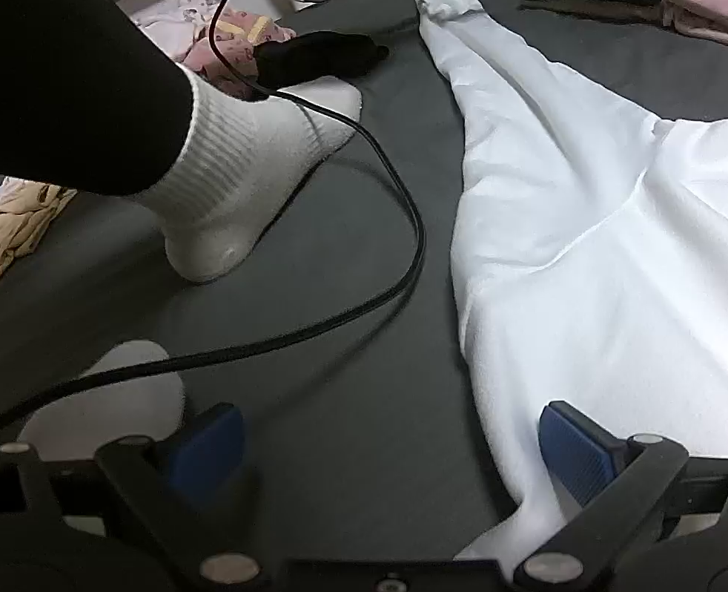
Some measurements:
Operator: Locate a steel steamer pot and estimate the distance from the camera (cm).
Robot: steel steamer pot not found
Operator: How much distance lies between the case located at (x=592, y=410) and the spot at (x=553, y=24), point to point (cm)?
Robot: not in frame
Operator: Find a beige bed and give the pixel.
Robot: beige bed not visible
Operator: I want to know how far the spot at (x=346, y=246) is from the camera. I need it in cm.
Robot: ~29.8 cm
